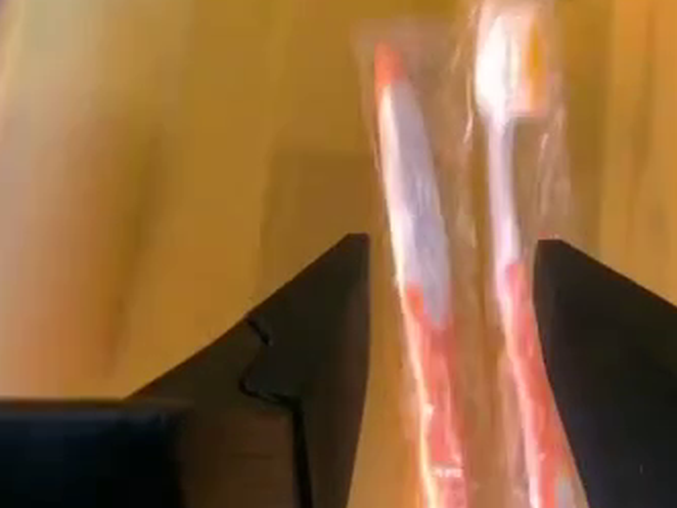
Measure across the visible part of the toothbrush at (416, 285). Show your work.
Physical size ~ 1.2 cm
Edges: (397, 288), (449, 281)
Apparent size = sqrt((449 - 397)**2 + (288 - 281)**2) = 52 px
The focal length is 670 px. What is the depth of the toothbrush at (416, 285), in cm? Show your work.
Distance from the camera = focal length * physical size / apparent size = 670 * 1.2 / 52 = 15.5 cm
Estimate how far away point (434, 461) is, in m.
0.15
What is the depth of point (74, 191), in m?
0.16
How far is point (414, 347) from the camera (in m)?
0.15
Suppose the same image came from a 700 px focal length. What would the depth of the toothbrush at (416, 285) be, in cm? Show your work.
Distance from the camera = focal length * physical size / apparent size = 700 * 1.2 / 52 = 16.2 cm
